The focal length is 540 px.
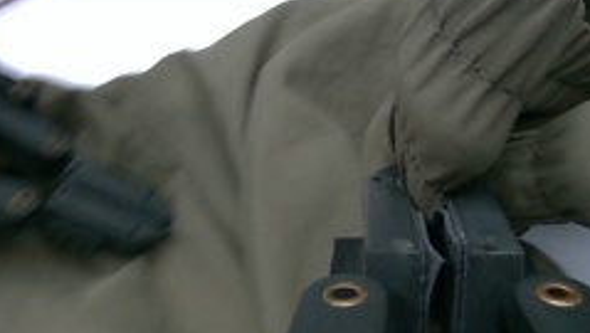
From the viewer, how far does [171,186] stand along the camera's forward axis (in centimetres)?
23.1

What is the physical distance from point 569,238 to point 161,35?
0.757 feet

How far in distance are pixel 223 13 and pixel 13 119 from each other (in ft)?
0.430

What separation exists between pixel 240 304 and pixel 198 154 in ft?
0.226

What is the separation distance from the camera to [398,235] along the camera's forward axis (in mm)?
82

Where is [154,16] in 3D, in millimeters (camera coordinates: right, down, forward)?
(-77, -84, 317)

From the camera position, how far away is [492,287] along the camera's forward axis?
75mm

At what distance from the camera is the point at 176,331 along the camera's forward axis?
0.196 metres

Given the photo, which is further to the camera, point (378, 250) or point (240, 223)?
point (240, 223)

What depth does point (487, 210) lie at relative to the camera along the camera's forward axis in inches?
3.41

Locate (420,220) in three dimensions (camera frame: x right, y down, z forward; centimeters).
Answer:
(2.1, 0.9, 8.7)

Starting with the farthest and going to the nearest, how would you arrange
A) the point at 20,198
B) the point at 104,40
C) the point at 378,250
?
the point at 104,40
the point at 20,198
the point at 378,250

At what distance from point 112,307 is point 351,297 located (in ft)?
0.503

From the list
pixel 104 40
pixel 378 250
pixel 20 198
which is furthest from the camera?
pixel 104 40

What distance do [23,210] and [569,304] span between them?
7.70 inches

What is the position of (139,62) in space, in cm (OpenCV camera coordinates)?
(-7.9, -5.4, 29.5)

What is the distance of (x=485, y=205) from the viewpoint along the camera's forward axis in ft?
0.289

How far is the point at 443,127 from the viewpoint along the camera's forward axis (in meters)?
0.086

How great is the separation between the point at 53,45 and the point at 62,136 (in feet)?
0.377

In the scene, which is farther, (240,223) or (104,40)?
(104,40)

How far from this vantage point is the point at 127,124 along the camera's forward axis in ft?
0.804

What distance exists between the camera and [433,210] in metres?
0.092
